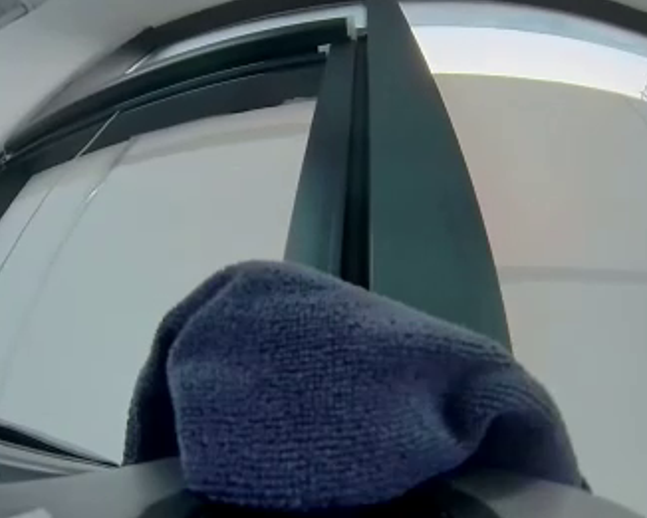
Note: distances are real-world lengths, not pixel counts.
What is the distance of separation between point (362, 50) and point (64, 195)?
553 millimetres

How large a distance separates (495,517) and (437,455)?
2.0 cm

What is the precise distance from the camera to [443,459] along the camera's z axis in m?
0.061

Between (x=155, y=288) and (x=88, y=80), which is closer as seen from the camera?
(x=155, y=288)

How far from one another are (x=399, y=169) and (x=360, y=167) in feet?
0.096

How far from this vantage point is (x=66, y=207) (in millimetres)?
430

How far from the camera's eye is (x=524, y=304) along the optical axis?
0.675ft

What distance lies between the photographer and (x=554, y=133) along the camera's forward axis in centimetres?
32.6

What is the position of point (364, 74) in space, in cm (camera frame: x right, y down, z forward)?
(4.1, -18.9, 28.5)

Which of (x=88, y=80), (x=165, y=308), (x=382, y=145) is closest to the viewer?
(x=382, y=145)

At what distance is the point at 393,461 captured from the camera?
58mm

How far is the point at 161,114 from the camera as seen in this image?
46.4 cm

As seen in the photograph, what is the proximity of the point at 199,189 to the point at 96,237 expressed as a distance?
163 millimetres

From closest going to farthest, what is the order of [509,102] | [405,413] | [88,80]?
[405,413] → [509,102] → [88,80]

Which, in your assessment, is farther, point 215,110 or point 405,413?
point 215,110

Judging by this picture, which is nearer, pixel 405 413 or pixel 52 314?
pixel 405 413

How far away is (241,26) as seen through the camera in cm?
101.7

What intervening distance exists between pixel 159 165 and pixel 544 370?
1.725 ft

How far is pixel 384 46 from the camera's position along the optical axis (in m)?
0.307

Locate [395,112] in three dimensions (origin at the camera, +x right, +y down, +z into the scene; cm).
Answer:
(5.4, -11.2, 21.7)

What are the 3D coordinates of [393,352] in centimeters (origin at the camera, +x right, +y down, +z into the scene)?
(1.7, 2.2, 6.8)

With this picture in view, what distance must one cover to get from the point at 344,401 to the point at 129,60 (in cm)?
143.5

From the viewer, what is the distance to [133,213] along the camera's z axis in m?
0.368
